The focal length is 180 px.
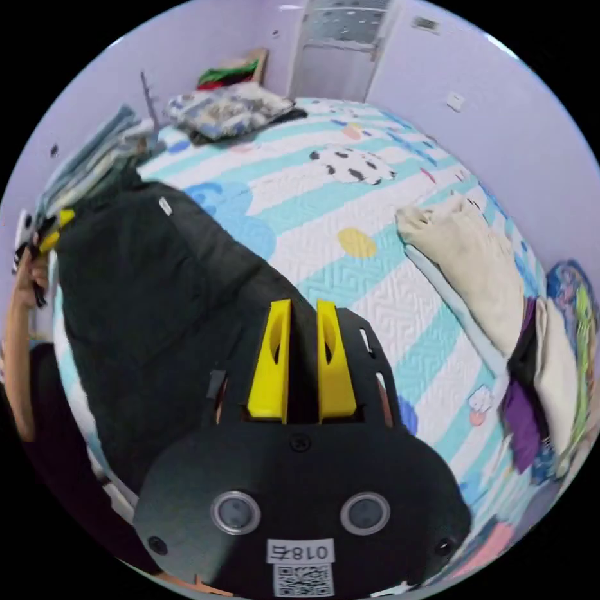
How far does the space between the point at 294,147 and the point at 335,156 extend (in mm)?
94

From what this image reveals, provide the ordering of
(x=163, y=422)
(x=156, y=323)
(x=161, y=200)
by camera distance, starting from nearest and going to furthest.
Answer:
(x=163, y=422) < (x=156, y=323) < (x=161, y=200)

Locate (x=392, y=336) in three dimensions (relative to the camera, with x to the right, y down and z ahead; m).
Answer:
(0.112, 0.044, 0.200)

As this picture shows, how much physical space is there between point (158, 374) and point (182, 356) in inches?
1.37

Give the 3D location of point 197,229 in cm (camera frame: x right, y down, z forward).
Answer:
(-12.2, -8.4, 18.9)

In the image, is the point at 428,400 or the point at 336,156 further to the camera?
the point at 336,156

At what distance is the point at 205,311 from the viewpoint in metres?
0.166

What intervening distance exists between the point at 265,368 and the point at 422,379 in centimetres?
21.3

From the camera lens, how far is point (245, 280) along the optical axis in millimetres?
175

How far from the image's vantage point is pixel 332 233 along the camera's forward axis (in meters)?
0.245

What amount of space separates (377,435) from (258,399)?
44 millimetres

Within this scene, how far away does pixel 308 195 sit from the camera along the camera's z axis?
0.269 meters

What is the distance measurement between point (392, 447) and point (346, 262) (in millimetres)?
215

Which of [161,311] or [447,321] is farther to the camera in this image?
[447,321]

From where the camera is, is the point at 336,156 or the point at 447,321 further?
the point at 336,156

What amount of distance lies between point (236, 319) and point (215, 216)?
0.168 m

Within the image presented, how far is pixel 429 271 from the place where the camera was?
22.9 centimetres

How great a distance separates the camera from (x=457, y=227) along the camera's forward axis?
22.5cm

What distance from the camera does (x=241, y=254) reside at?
0.183m

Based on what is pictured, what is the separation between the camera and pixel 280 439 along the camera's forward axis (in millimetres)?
45

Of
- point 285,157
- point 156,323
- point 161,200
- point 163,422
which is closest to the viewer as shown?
point 163,422

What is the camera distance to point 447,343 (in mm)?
204

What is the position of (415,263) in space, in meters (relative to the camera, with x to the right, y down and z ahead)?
(0.175, -0.056, 0.240)
